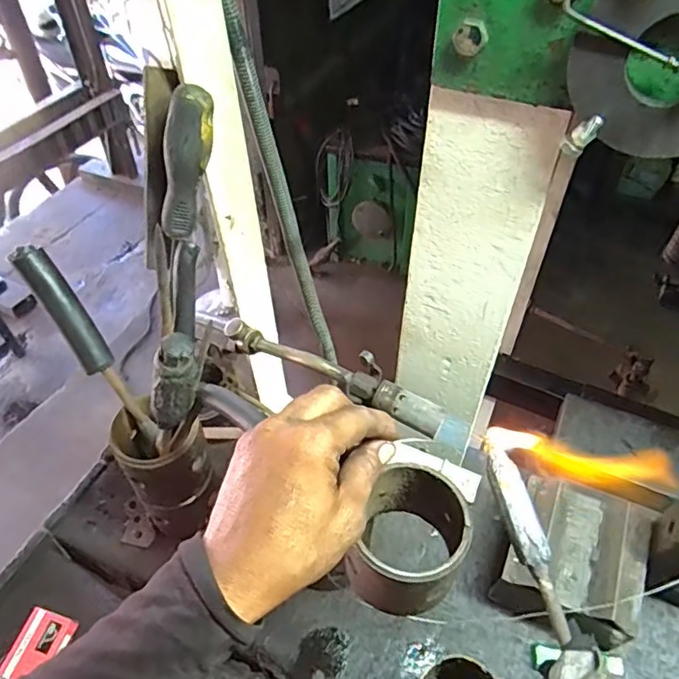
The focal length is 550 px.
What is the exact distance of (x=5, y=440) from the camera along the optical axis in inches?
69.87

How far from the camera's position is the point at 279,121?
2.00m

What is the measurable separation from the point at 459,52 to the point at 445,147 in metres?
0.10

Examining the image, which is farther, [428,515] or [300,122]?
[300,122]

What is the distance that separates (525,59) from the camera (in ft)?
1.45

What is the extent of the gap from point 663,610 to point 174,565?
1.731 feet

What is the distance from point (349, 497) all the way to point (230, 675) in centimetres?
34.4

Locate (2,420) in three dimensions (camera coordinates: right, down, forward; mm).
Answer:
(-1293, 309, 2124)

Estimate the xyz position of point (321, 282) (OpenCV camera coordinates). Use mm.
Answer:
(-74, -242, 2339)

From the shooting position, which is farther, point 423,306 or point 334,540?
point 423,306

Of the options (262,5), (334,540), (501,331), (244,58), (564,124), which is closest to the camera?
(334,540)

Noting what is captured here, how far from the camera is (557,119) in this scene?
0.47 metres

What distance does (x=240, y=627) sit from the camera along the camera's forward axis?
10.97 inches

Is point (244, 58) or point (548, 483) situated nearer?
point (244, 58)

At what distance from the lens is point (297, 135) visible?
6.864ft

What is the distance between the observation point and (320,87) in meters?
2.08

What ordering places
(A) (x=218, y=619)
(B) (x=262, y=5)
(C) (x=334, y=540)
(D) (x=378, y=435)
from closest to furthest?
(A) (x=218, y=619) → (C) (x=334, y=540) → (D) (x=378, y=435) → (B) (x=262, y=5)

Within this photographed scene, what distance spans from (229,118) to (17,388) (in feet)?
7.50

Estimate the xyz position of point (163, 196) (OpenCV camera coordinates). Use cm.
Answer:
(-13.1, -10.7, 41.3)

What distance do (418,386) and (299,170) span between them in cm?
158.7

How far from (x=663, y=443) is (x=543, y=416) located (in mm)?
292

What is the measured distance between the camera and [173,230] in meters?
0.42

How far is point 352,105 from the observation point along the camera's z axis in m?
2.22
